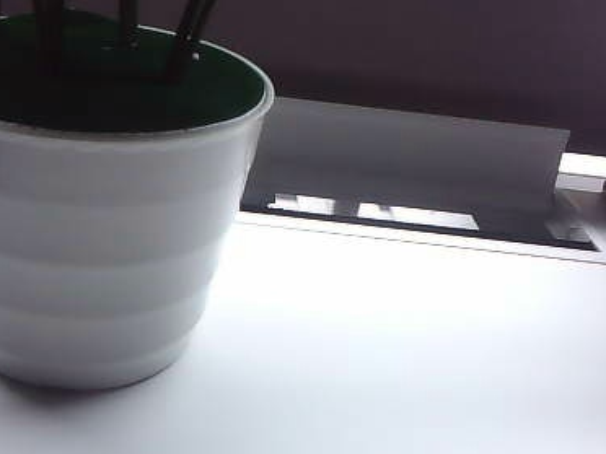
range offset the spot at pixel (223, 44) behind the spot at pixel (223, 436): 10.6 inches
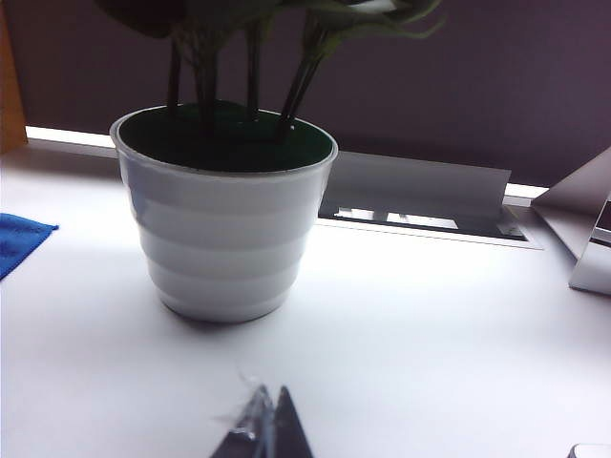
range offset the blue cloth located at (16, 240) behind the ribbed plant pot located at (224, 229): 4.7 inches
